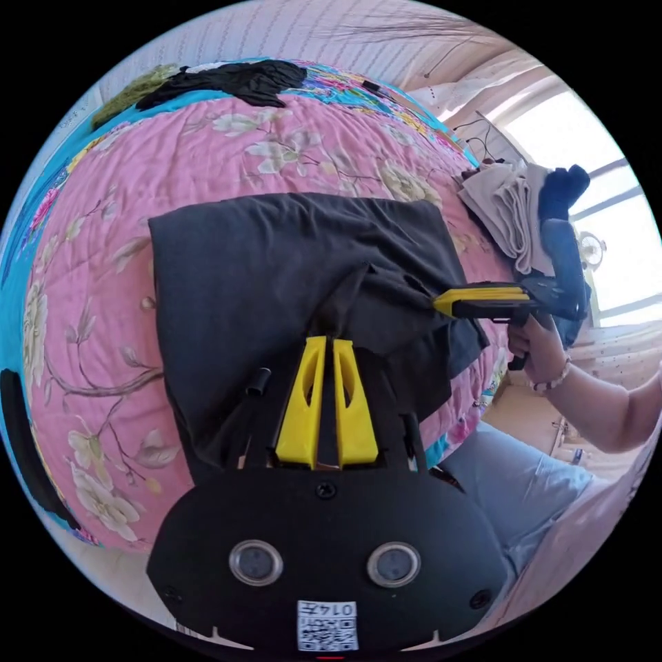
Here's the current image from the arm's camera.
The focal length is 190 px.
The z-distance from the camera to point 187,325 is 13.1 centimetres.
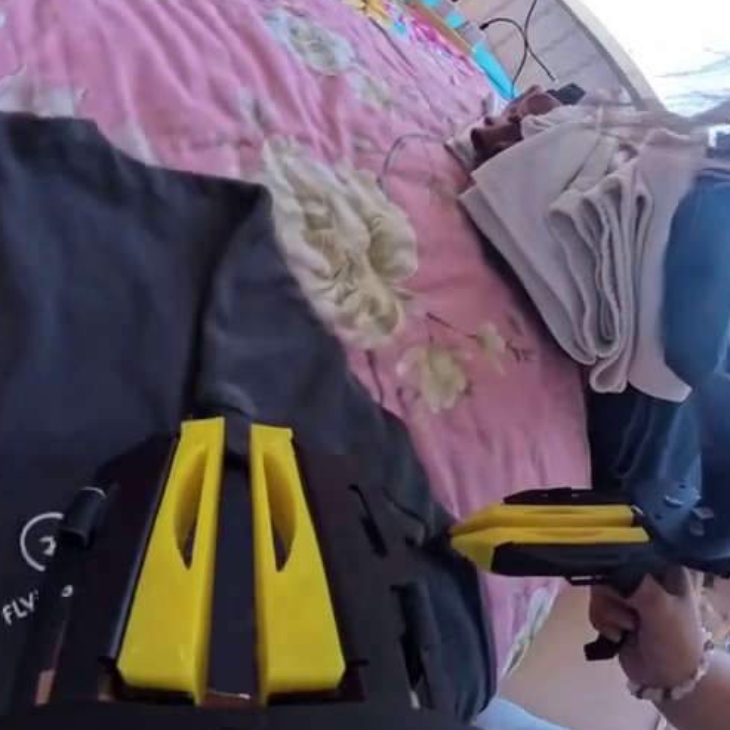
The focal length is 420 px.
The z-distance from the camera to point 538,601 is 37.4 centimetres.
